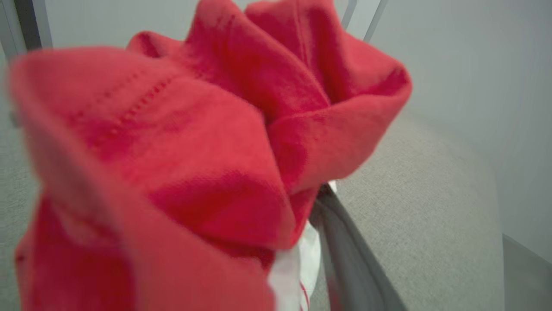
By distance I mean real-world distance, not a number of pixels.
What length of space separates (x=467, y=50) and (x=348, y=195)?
0.861 metres

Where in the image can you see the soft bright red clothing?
(194, 142)

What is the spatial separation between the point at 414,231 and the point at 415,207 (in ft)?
0.161

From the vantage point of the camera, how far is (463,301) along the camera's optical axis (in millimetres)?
192

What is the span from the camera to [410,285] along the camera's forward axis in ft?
0.619

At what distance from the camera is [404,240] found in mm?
230

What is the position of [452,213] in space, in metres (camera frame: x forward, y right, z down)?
(0.297, 0.259, 0.086)

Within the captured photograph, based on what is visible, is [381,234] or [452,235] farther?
[452,235]

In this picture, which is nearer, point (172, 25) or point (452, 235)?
point (452, 235)

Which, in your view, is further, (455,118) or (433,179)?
(455,118)

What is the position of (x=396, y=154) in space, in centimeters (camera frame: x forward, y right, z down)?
(39.5, 23.1, 0.1)

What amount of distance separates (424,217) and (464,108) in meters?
0.696

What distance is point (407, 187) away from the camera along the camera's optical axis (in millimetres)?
316

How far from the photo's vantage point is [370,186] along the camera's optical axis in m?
0.288

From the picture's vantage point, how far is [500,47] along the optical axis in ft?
1.742

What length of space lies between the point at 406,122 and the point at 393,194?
15.14 inches

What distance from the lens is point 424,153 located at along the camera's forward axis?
43.9 centimetres

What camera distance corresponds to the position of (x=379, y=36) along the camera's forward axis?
38.66 inches
